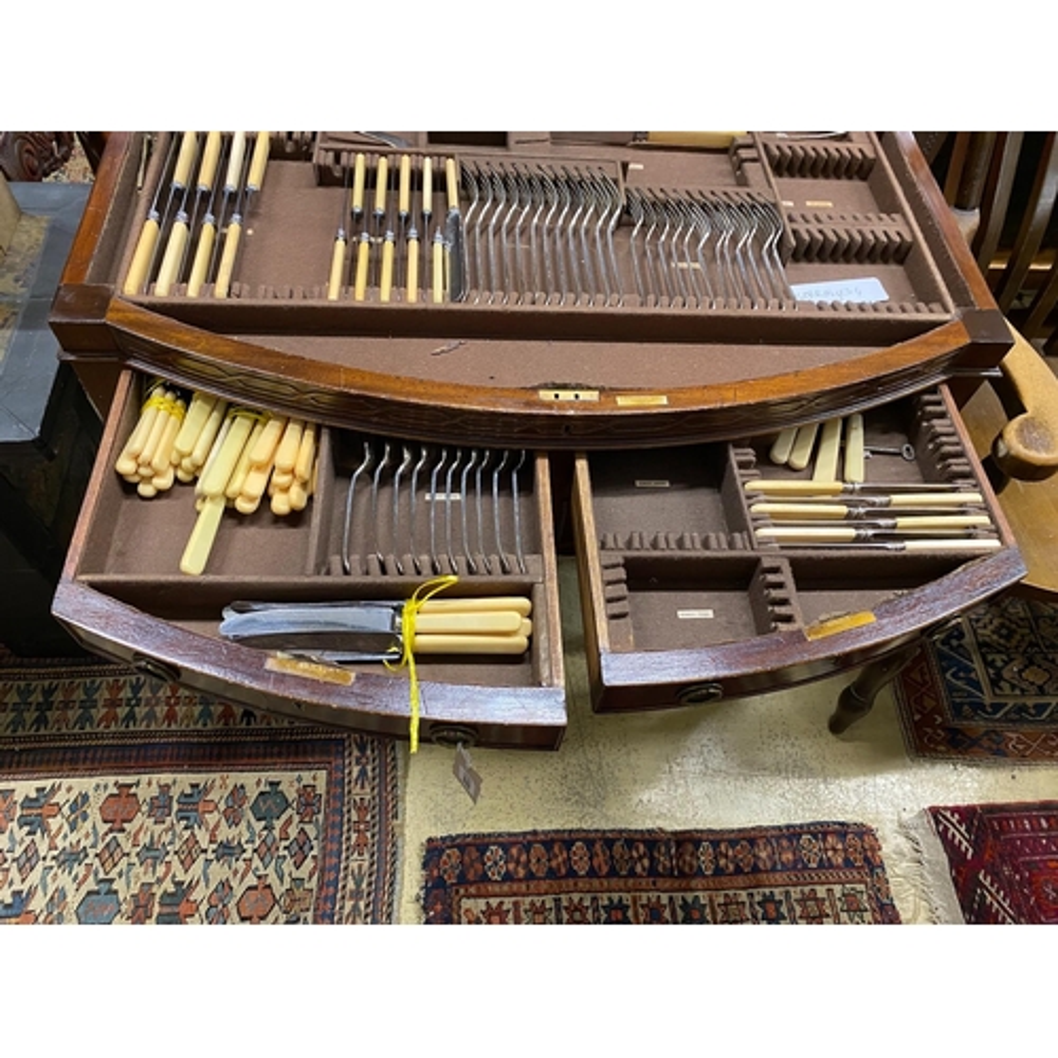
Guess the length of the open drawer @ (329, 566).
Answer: about 396 mm
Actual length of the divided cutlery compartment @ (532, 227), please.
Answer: about 761 mm
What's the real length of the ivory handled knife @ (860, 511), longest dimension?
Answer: about 205 mm
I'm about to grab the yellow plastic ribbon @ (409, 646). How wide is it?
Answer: about 11 mm
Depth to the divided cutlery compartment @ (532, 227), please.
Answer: about 1205 mm
